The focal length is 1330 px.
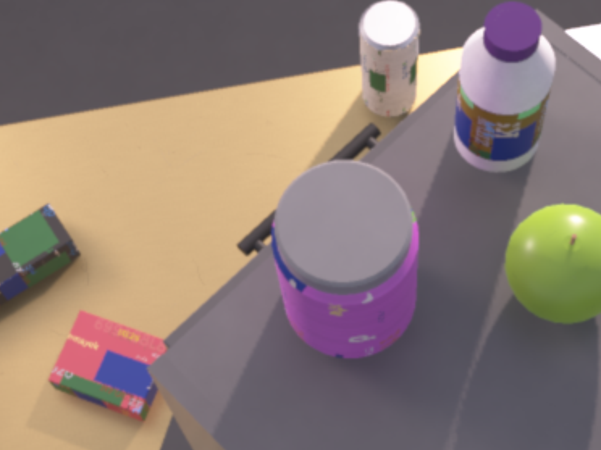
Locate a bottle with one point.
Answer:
(503, 89)

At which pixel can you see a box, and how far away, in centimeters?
[109, 365], 118.6 centimeters

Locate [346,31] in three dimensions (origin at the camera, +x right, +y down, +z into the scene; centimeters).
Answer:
(8.4, -35.2, 241.2)

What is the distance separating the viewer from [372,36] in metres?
1.182

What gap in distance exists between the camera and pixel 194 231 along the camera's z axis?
1.265 m

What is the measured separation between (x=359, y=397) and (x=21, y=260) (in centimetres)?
55.3

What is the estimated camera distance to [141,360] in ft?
3.891

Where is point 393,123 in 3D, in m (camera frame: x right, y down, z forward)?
(0.090, -0.099, 1.296)

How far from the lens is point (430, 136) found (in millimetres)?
817

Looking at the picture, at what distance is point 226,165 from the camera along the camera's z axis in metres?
1.290

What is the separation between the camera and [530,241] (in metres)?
0.727

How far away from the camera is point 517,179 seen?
802 millimetres

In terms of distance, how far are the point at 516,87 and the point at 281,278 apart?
6.42 inches

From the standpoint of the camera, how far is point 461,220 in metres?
0.794
